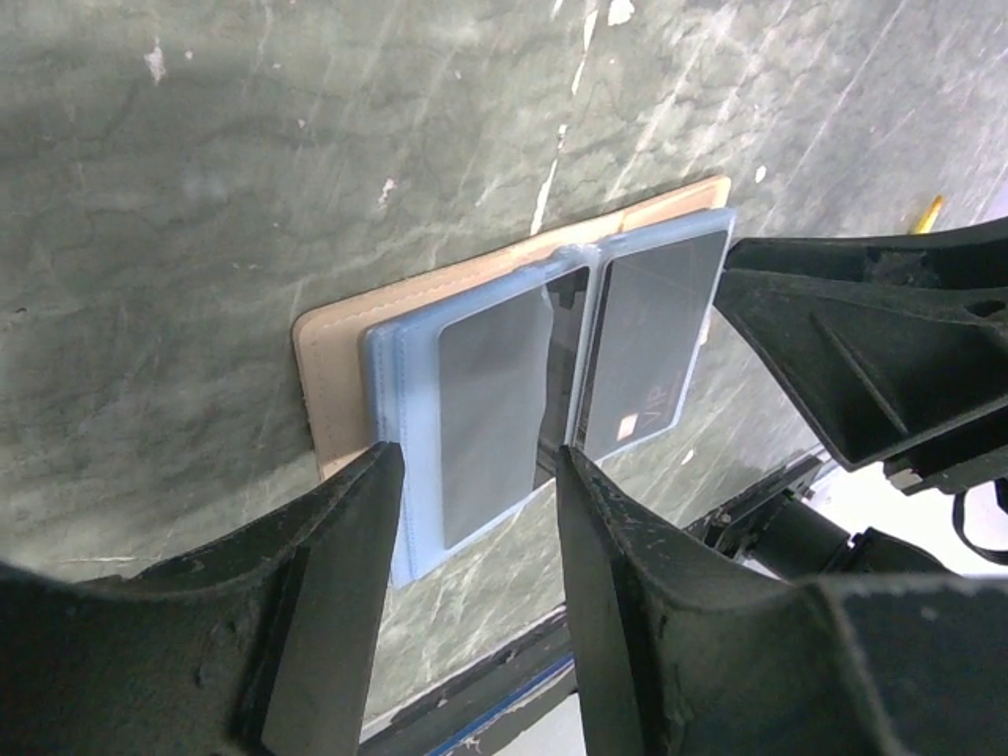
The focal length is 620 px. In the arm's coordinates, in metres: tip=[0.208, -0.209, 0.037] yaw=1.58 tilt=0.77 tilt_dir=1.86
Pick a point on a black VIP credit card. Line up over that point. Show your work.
Black VIP credit card: at (655, 290)
Where the gripper would land: (450, 414)
Offset right in the image ≈ 0.080 m
Offset up in the image ≈ 0.007 m
Image right, in the arm's axes = (cos(yaw), sin(yaw)) = (cos(1.58), sin(1.58)) = (-0.009, 1.000)
Image up, in the arm's axes = (-sin(yaw), cos(yaw)) = (-1.000, -0.009)
Move = offset right * image right + offset up * image up = 0.080 * (-0.009, 1.000) + 0.007 * (-1.000, -0.009) = (-0.008, 0.080) m
New position = tip + move = (0.208, -0.209) + (-0.008, 0.080) = (0.200, -0.129) m
Length of the move = sqrt((-0.008)^2 + 0.080^2) = 0.080 m
Lined up to begin with (within 0.02 m)? 0.080 >= 0.02, so no
